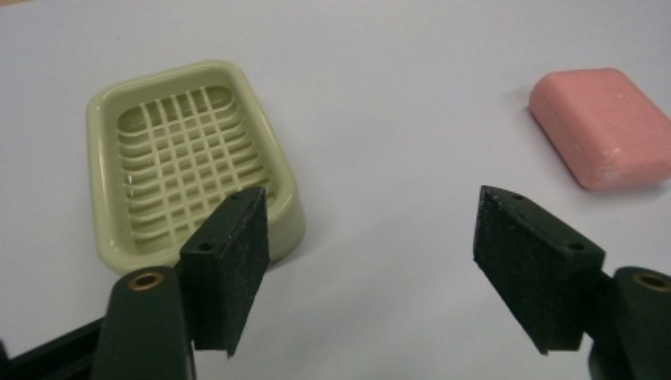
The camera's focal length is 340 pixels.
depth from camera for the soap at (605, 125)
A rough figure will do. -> ~18 centimeters
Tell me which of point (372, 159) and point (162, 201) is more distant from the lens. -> point (372, 159)
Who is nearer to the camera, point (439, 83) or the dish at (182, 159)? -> the dish at (182, 159)
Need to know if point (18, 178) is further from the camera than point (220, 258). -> yes
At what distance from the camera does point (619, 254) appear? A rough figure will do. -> ~17 centimeters
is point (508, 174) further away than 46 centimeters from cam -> no
